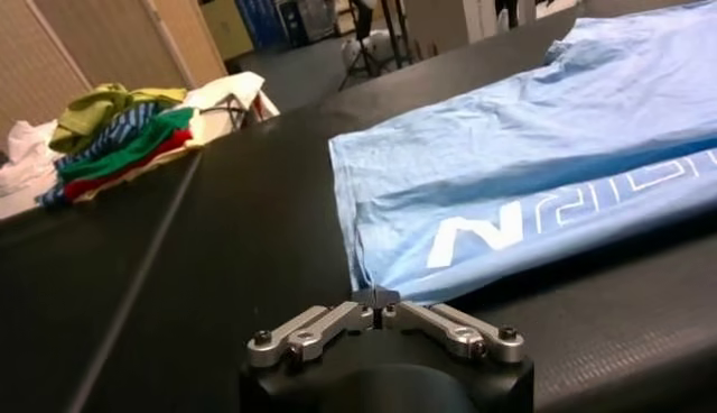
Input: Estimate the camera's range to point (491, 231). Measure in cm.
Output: Close to 27 cm.
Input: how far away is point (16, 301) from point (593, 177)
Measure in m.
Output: 0.60 m
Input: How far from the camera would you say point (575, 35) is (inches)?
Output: Depth: 19 in.
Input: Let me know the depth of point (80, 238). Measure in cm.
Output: The depth is 50 cm.
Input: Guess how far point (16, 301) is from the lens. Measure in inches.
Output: Approximately 16 in.
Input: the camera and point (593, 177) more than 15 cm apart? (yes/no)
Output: yes
